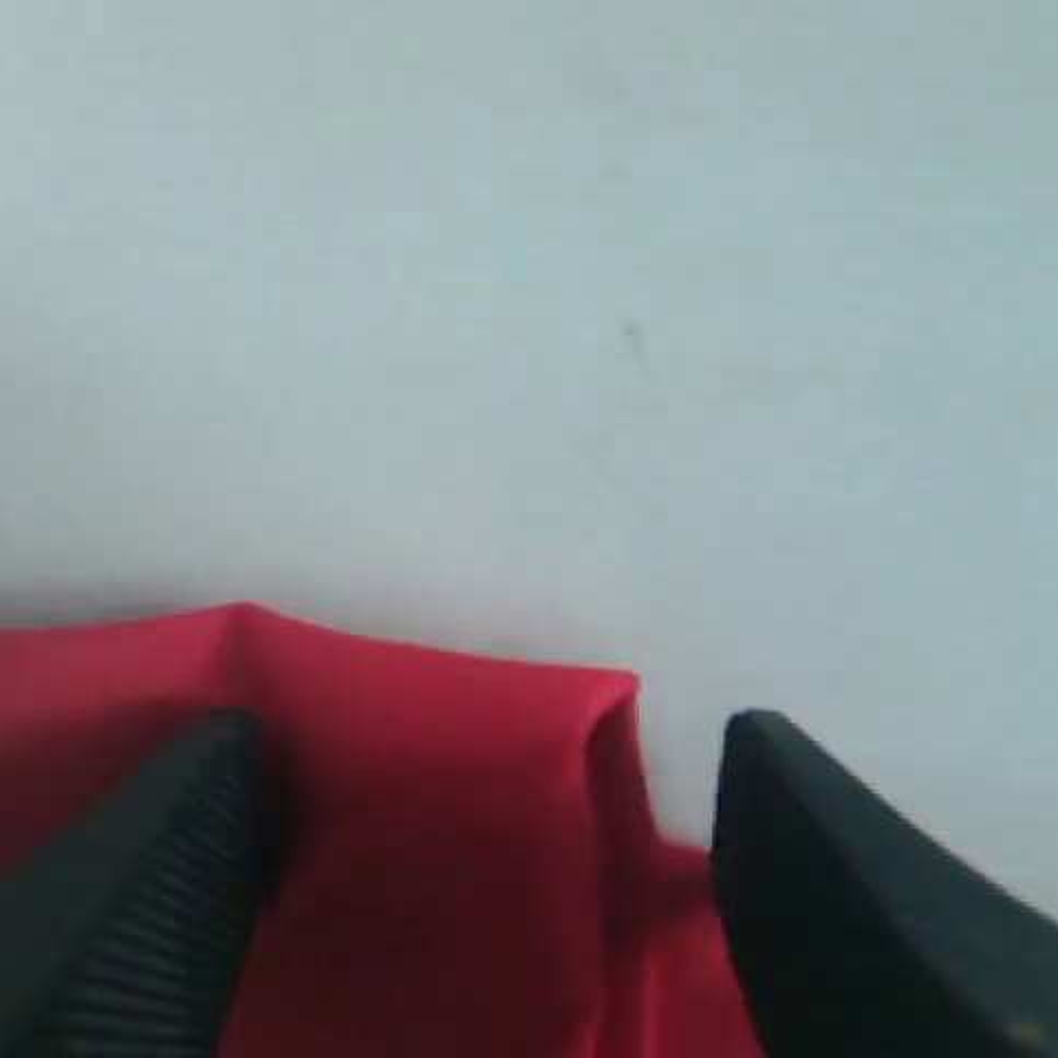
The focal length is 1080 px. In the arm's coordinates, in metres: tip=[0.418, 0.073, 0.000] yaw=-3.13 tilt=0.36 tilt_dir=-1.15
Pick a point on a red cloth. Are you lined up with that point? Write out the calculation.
Red cloth: pixel (488, 902)
Going straight down, the gripper lands at: (500, 791)
Offset right in the picture ≈ -0.001 m
Offset up in the picture ≈ -0.012 m
Picture right, in the arm's axes = (cos(yaw), sin(yaw)) = (cos(-3.13), sin(-3.13)) = (-1.000, -0.012)
Picture up, in the arm's axes = (-sin(yaw), cos(yaw)) = (0.012, -1.000)
Move = offset right · picture right + offset up · picture up = -0.001 · (-1.000, -0.012) + (-0.012) · (0.012, -1.000) = (0.001, 0.012) m
New position = tip + move = (0.418, 0.073) + (0.001, 0.012) = (0.419, 0.085) m
Distance to move = √(0.001² + 0.012²) = 0.012 m
Lined up (within 0.02 m)? 0.012 < 0.02, so yes
